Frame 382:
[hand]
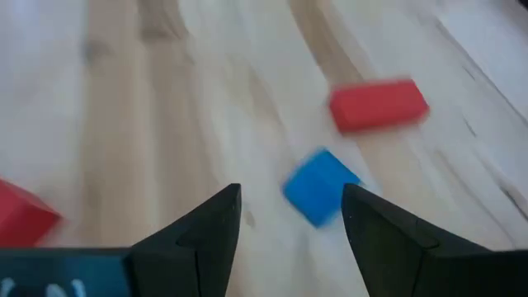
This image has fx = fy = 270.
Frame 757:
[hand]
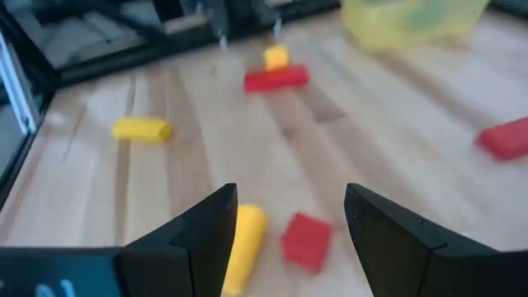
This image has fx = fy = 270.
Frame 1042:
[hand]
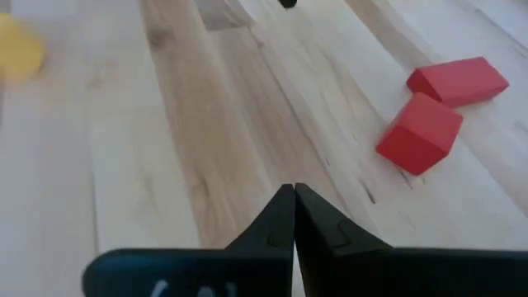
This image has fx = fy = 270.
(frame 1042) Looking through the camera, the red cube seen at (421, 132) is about 13.9 cm away.
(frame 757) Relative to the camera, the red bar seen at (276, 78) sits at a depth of 36.9 cm.
